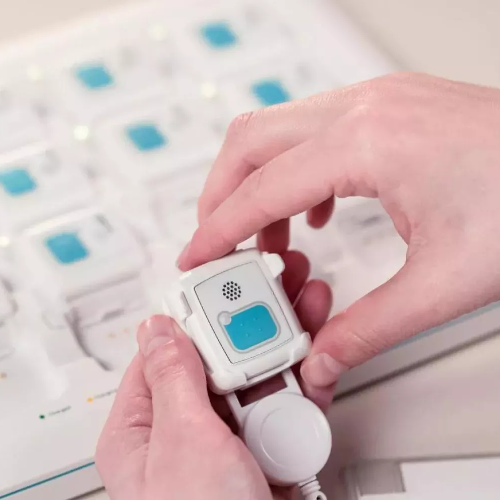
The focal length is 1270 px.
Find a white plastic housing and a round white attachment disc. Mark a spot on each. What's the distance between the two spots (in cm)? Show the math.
White plastic housing: at (232, 302), depth ≈ 42.8 cm
Round white attachment disc: at (288, 438), depth ≈ 42.5 cm
Offset across the image ≈ 4.9 cm
Depth offset = 42.8 − 42.5 = 0.3 cm
Straight-line distance = √(offset across the image² + depth offset²) = √(4.9² + 0.3²) = 4.9 cm
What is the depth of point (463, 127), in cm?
42.6
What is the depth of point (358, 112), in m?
0.438
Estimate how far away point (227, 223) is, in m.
0.442
